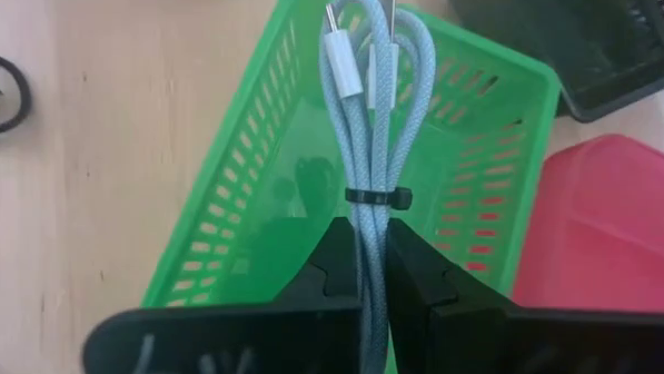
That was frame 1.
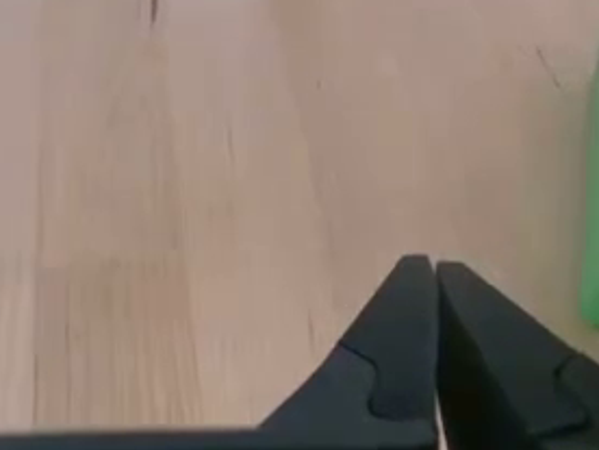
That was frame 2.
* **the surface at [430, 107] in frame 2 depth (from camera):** 279 mm
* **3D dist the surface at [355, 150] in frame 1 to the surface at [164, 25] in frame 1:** 143 mm
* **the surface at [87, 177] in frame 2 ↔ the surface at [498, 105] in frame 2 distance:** 161 mm
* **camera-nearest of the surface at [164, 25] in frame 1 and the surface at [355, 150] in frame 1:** the surface at [355, 150] in frame 1
